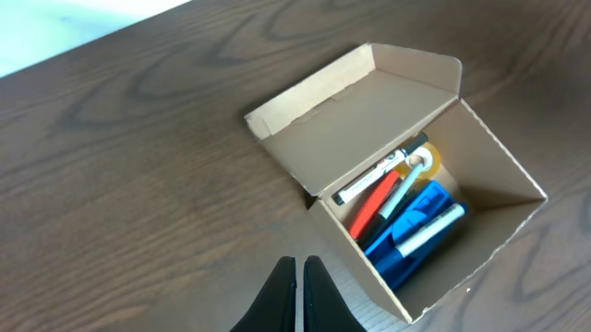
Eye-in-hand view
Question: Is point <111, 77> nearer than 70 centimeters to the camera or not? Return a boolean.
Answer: true

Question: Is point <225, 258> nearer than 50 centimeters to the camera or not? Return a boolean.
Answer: true

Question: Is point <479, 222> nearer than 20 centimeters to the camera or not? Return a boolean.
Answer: false

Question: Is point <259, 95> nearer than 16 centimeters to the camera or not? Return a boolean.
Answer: false

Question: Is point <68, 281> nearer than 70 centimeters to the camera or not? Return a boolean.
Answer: true

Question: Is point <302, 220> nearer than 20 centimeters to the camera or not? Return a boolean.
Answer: false

